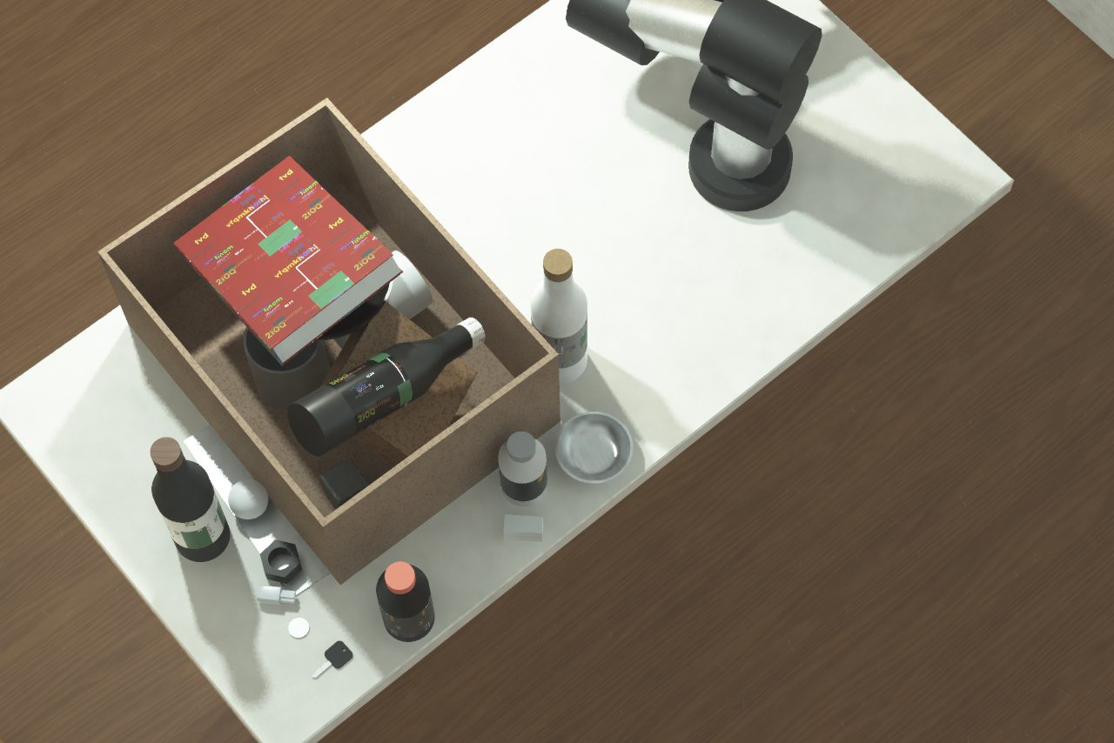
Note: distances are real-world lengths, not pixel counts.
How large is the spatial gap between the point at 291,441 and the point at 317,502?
78 millimetres

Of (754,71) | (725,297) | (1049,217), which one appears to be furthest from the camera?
(1049,217)

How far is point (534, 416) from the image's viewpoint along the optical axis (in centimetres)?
236.3

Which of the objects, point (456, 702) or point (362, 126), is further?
point (362, 126)

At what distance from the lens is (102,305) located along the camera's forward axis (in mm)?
3382

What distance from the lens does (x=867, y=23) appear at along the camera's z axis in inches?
141.09

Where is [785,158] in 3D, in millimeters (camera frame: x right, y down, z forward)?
(260, -242, 2526)

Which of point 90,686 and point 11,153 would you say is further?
point 11,153

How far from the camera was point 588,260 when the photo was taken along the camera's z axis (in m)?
2.513

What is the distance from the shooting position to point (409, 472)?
88.31 inches

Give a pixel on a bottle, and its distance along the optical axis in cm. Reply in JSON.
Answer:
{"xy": [377, 388], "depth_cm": 223.9}

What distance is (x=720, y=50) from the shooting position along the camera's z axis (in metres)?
2.328

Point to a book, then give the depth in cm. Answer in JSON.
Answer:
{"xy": [287, 259], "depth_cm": 228.9}

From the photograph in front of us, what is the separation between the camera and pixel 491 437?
232.2cm

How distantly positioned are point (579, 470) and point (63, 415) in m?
0.571

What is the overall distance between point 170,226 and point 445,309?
321mm

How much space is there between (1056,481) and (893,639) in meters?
0.348

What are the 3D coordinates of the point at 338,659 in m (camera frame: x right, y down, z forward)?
(-0.227, 0.301, 2.312)

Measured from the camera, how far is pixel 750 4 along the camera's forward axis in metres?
2.324
